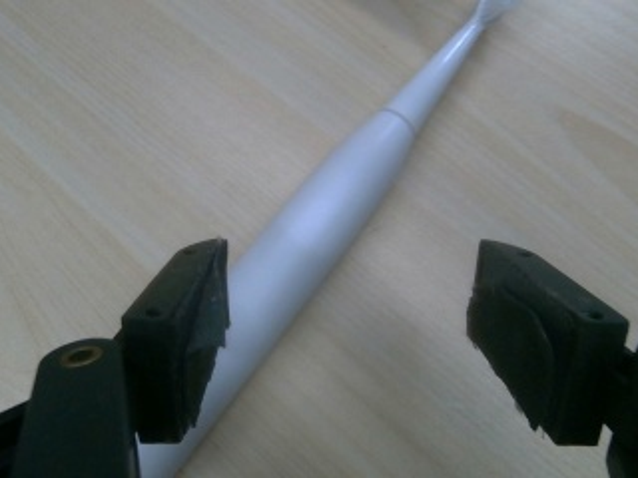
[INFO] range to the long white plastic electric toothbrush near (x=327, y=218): 14.1 centimetres
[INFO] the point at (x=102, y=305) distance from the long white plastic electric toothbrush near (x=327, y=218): 8.7 centimetres
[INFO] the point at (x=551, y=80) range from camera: 17.6 centimetres
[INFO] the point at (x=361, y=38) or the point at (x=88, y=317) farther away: the point at (x=361, y=38)
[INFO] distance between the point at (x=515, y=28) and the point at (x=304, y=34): 8.9 centimetres
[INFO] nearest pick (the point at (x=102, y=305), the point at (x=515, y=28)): the point at (x=102, y=305)
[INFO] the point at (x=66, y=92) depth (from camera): 17.9 centimetres
